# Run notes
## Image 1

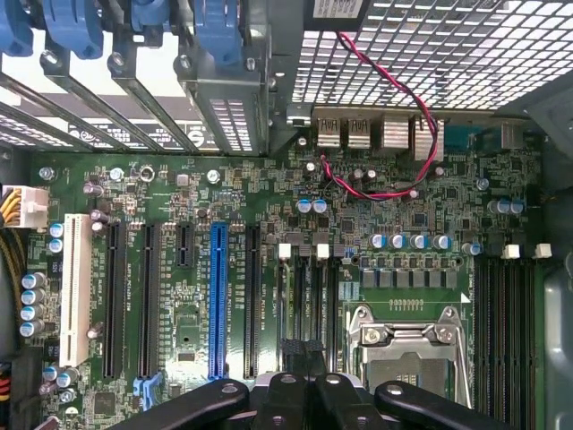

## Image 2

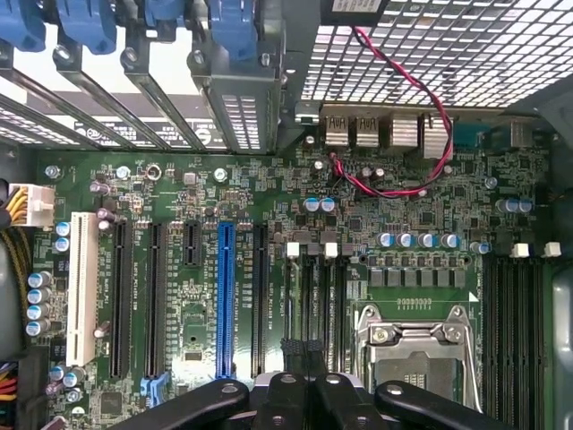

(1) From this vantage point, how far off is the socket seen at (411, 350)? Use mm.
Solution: About 212 mm
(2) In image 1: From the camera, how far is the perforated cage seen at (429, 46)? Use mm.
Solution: About 125 mm
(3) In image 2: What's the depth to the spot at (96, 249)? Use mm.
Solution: About 208 mm
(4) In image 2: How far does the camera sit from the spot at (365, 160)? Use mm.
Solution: About 222 mm
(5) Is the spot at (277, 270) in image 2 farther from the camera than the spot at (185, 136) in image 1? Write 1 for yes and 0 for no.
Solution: 1
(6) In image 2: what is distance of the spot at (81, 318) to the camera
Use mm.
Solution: About 197 mm
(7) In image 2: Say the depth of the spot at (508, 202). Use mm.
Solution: About 218 mm
